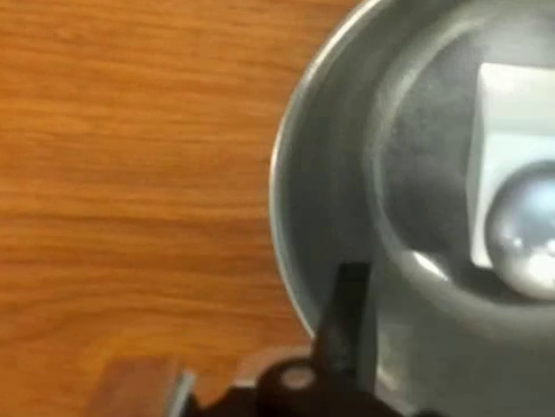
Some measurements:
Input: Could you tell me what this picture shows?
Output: A close, slightly blurry view shows a round grey metal container on a wood-grain surface, with a white block-like object and a shiny silver ball inside it, and part of a dark gripper at the bottom edge.
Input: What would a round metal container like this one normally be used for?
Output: A container like this is normally used for holding things, often food.
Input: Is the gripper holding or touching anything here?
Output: Its dark finger reaches over the rim of the round metal container, but nothing is clearly held in its grasp.
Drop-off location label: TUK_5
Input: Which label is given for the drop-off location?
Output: The drop-off location label is TUK_5.
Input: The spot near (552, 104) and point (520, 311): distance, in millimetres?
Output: 58
